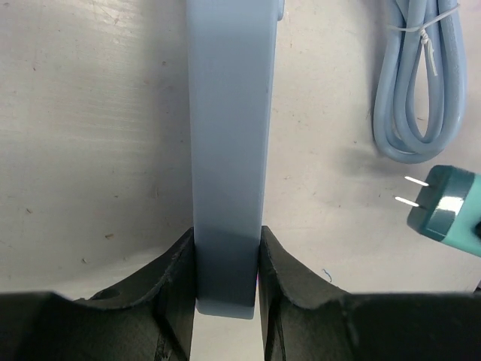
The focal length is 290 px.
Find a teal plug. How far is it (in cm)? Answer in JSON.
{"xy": [445, 214], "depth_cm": 15.1}
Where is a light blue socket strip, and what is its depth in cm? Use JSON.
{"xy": [231, 33], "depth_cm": 8.3}
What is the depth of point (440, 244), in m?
0.337
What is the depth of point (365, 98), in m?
0.178
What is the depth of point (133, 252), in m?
0.141
